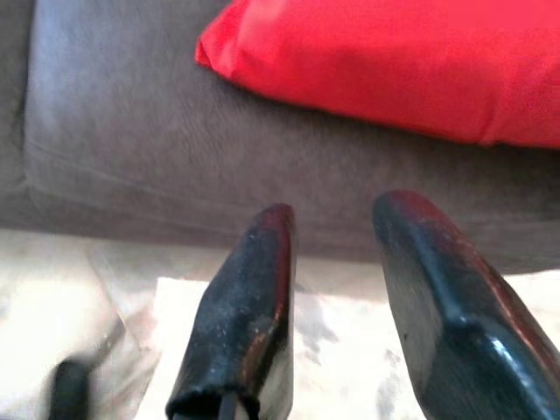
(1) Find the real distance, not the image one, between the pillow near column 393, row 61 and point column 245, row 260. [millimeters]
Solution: roughly 174 millimeters
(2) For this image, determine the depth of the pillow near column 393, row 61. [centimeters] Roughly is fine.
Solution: Maybe 20 centimeters.
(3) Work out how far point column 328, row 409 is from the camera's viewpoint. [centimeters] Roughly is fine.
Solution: Maybe 63 centimeters.
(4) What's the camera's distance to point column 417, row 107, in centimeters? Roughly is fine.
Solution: 22 centimeters or so.
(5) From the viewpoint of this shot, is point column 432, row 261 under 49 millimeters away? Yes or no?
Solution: No.
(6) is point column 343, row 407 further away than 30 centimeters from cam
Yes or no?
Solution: Yes.
